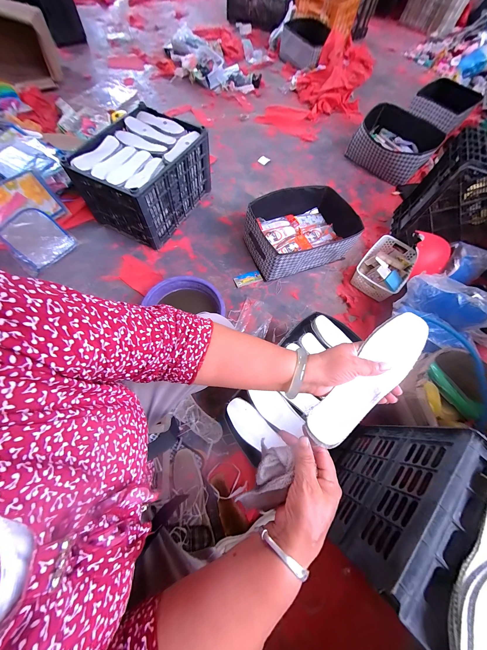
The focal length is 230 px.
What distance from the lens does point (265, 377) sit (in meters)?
0.309

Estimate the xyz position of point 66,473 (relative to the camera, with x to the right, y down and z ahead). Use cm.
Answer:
(-14.1, 11.8, 18.0)

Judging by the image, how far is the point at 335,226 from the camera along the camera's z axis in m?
1.072

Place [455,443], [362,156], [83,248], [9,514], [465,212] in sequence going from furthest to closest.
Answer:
[362,156] > [83,248] > [465,212] > [455,443] > [9,514]

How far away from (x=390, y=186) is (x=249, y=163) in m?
0.863

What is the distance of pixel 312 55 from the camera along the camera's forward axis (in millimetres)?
1713

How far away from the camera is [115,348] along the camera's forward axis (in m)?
0.233

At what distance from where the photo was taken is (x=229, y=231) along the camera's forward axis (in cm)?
110.2

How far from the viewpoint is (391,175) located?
134.3cm

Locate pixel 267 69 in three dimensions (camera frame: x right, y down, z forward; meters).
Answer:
(0.193, -2.041, 1.803)

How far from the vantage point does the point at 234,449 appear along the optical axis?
743mm

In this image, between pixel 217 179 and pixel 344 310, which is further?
pixel 217 179

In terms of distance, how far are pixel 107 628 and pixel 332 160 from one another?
191.7cm

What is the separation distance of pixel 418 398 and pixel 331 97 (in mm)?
2058

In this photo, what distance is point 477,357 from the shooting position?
62.9 centimetres

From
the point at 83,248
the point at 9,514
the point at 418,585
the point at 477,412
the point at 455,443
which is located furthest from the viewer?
the point at 83,248

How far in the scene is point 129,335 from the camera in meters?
0.246

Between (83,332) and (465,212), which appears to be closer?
(83,332)

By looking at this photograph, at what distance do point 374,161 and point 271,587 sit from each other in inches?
71.70

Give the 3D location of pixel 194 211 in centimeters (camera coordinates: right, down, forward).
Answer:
(-25.4, -58.4, 115.9)

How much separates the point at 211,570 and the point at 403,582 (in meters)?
0.240

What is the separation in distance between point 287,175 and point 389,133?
2.411 feet

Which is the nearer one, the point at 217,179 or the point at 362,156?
the point at 217,179
